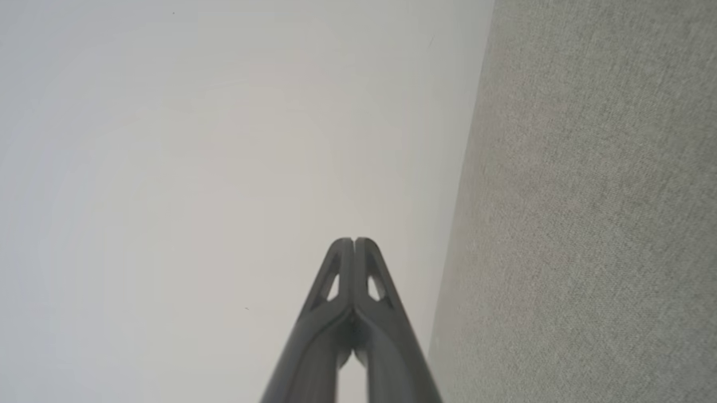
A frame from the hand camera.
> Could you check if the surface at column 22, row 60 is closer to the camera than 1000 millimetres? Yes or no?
Yes.
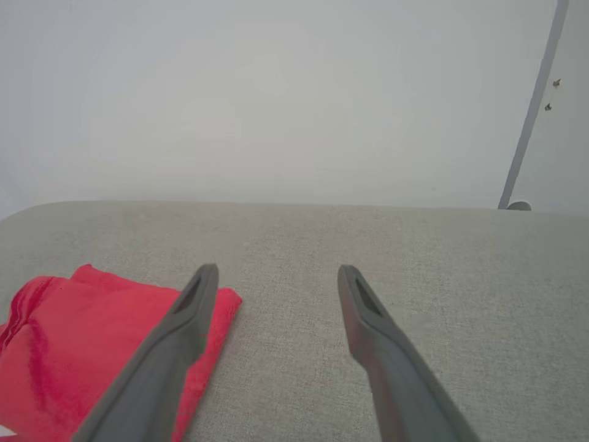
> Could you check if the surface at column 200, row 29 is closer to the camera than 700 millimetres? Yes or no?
Yes.
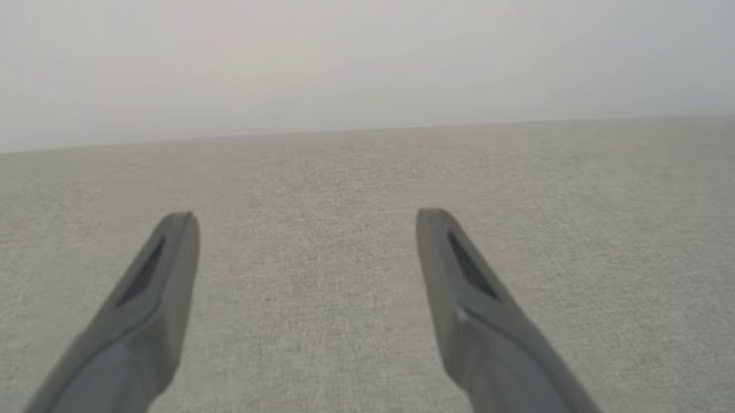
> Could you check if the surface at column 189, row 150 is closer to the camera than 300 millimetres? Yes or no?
No.
